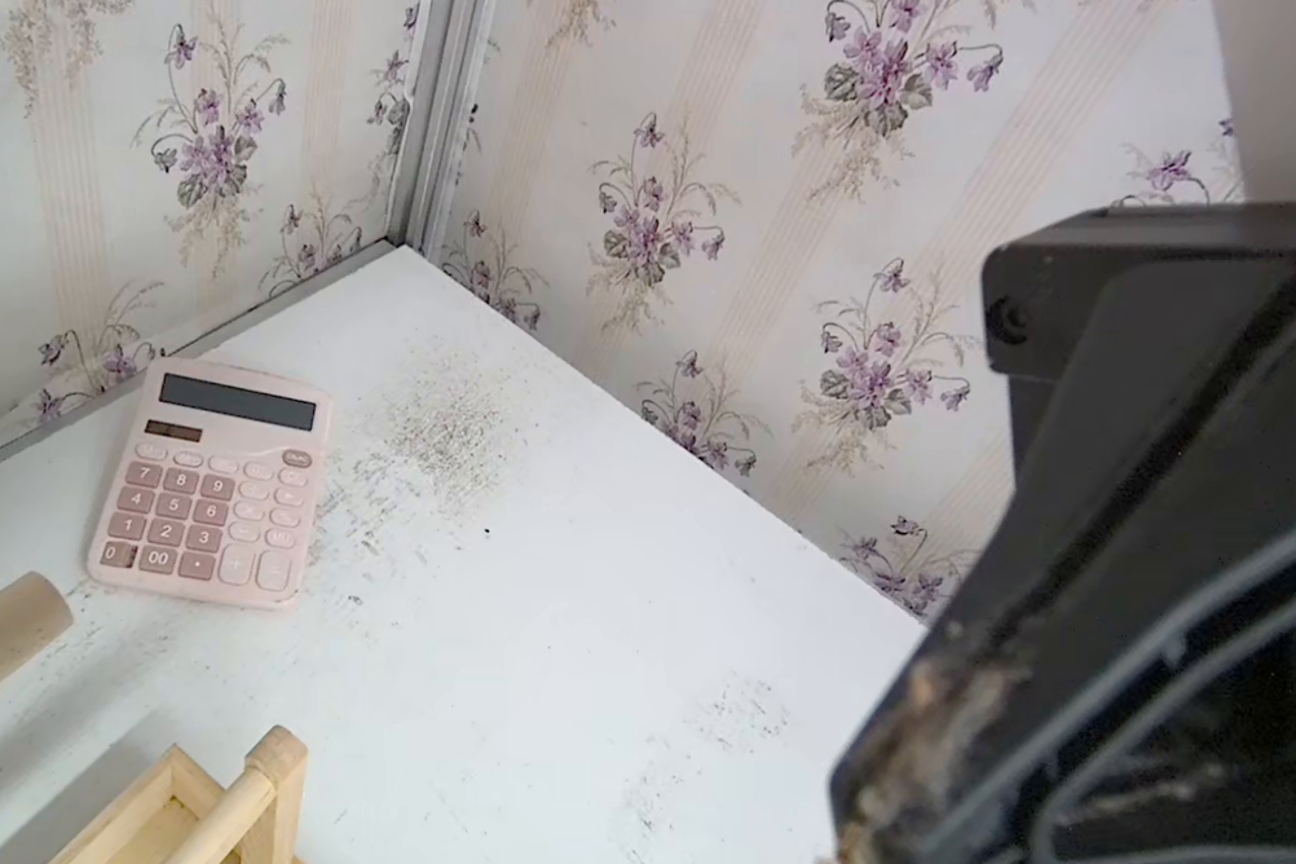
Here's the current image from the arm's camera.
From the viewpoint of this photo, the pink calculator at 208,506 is 529 mm away.
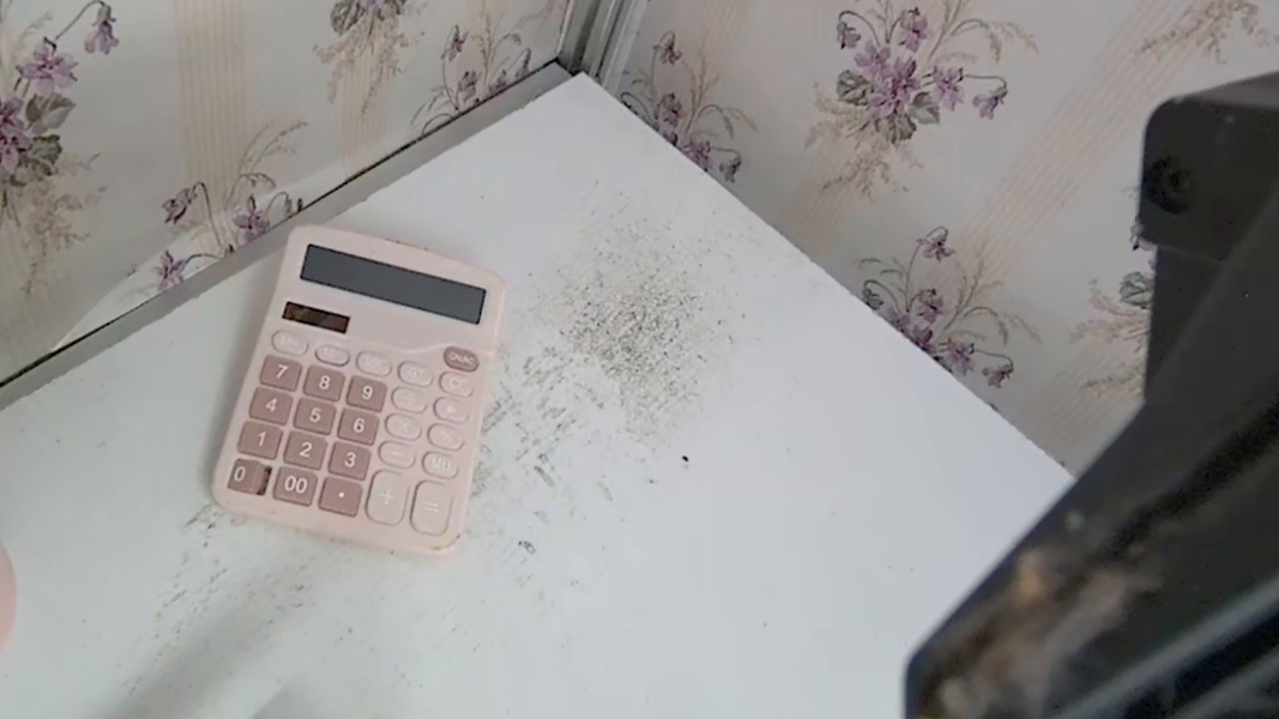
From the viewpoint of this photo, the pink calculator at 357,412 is 470 mm away.
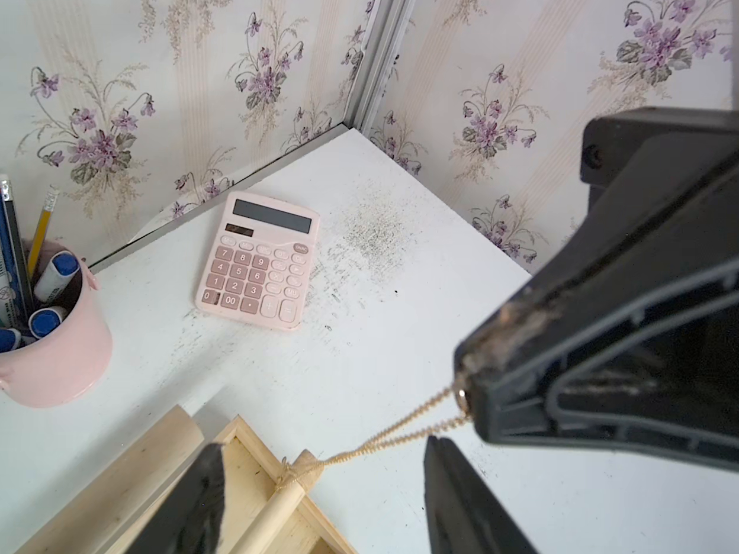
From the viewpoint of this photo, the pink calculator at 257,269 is 466 mm away.
